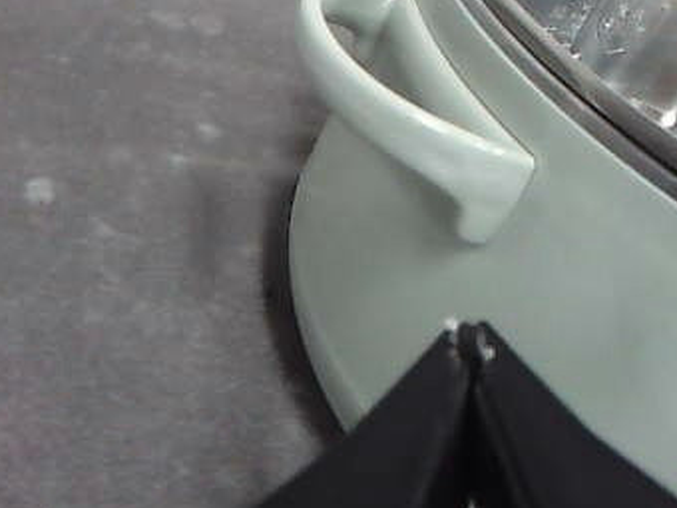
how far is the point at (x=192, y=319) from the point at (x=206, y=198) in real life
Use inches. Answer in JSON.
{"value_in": 2.3}
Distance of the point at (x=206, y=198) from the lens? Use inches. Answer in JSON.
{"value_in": 13.1}
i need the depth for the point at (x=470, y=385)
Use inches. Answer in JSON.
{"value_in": 4.4}
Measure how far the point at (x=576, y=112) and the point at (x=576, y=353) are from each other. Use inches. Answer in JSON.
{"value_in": 2.0}
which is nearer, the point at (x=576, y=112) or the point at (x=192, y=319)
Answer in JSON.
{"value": "point at (x=576, y=112)"}
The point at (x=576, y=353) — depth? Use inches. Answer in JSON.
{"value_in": 7.3}
